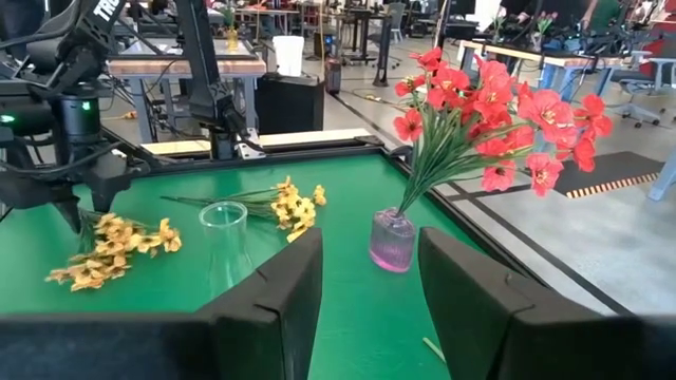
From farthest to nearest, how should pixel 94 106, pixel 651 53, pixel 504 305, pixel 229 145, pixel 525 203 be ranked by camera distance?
pixel 651 53 → pixel 525 203 → pixel 229 145 → pixel 94 106 → pixel 504 305

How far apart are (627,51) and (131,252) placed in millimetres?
4161

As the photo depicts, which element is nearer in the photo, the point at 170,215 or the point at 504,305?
the point at 504,305

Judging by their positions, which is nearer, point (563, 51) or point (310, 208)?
point (310, 208)

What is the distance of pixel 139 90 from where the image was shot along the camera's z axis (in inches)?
82.03

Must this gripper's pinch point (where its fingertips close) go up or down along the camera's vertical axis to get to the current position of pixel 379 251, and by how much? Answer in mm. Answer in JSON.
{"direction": "down", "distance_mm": 72}

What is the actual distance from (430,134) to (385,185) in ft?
1.324

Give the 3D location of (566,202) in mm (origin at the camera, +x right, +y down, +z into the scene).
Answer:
(1702, 103, 2528)

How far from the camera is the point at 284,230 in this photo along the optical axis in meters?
0.577

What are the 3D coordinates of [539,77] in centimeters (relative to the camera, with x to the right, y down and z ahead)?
(199.6, -109.7, 337.1)

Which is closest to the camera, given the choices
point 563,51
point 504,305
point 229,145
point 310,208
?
point 504,305

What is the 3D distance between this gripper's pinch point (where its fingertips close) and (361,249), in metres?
0.436

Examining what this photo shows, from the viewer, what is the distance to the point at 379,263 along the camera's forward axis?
49.6 centimetres

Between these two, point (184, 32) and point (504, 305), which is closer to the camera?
point (504, 305)

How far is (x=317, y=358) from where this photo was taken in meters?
0.370

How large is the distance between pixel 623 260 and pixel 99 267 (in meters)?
2.490

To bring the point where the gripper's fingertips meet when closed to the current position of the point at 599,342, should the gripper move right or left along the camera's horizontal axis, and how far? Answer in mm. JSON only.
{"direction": "right", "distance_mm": 22}

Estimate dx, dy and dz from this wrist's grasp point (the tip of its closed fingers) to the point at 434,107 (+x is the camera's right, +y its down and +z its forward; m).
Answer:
(0.077, -0.092, 0.202)

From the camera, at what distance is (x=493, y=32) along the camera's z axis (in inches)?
143.30

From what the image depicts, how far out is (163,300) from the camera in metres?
0.435

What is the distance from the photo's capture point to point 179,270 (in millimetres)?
485

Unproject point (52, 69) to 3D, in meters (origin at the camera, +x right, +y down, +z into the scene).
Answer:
(-0.353, -0.148, 0.421)

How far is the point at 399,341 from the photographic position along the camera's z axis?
392mm

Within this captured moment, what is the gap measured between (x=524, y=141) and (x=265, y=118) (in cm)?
297.8

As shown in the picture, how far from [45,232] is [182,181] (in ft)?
0.783

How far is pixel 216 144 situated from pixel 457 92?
1.916 ft

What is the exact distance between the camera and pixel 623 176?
2922 mm
